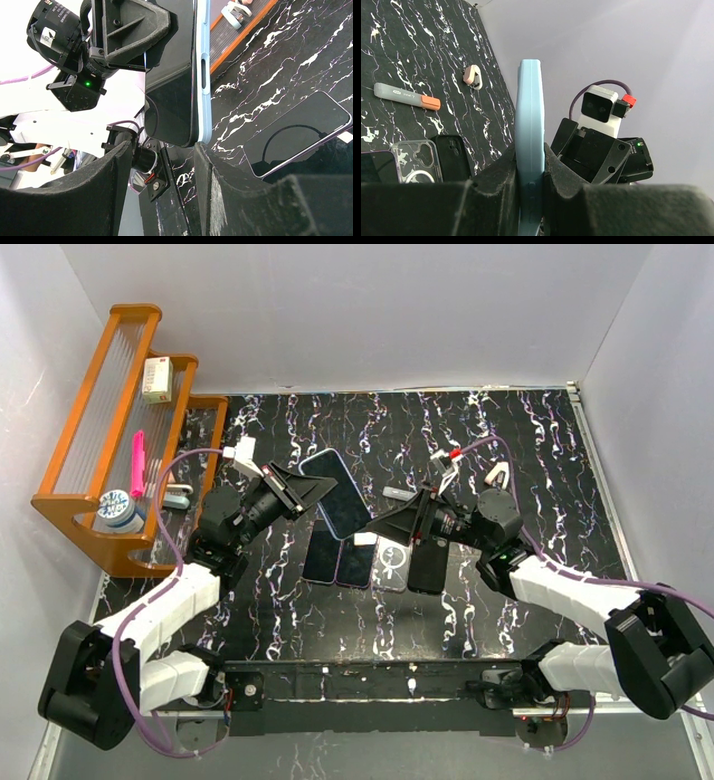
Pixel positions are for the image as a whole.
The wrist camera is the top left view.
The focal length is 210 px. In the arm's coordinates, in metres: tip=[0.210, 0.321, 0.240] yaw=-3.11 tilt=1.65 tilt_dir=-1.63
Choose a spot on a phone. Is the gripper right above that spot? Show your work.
Phone: pixel (170, 88)
Going straight down, the gripper lands at: (303, 224)
Offset right in the picture ≈ 0.020 m, ignoring height (the point only appears left of the landing spot because of the viewpoint)
Offset up in the picture ≈ 0.037 m
Picture right, in the arm's axes = (cos(yaw), sin(yaw)) = (cos(-3.11), sin(-3.11)) = (-1.000, -0.032)
Picture up, in the arm's axes = (-sin(yaw), cos(yaw)) = (0.032, -1.000)
Move = offset right × picture right + offset up × picture up = 0.020 × (-1.000, -0.032) + 0.037 × (0.032, -1.000) = (-0.019, -0.038) m
New position = tip + move = (0.210, 0.321) + (-0.019, -0.038) = (0.191, 0.283) m
Length of the move = √((-0.019)² + (-0.038)²) = 0.042 m
Lined up (within 0.02 m)? 0.042 ≥ 0.02, so no
